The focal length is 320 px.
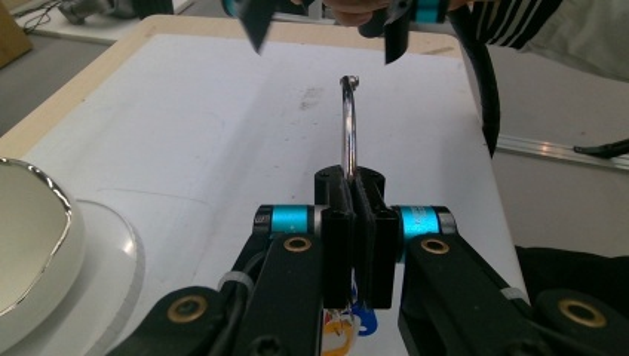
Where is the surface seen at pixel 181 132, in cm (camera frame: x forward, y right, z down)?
(38.1, -15.8, -5.4)

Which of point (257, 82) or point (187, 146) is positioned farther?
point (257, 82)

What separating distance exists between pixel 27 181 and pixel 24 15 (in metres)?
2.709

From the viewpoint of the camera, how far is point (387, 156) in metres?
0.356

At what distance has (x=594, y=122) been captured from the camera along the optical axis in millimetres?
1420

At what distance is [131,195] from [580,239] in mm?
1278

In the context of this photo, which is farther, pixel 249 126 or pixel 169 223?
pixel 249 126

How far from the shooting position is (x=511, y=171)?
4.045 ft

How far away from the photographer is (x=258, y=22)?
0.170m

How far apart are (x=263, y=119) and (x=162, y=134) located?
120mm

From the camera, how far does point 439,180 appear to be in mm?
333

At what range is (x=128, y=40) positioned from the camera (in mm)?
571

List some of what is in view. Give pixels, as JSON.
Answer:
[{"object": "ring", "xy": [346, 126]}]

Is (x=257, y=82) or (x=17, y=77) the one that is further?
(x=17, y=77)

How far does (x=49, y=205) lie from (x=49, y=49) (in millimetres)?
2234

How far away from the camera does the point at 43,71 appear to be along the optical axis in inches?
66.43

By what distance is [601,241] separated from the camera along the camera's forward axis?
1.031 metres

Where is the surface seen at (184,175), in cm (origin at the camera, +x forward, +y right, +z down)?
(33.6, -13.6, -0.3)
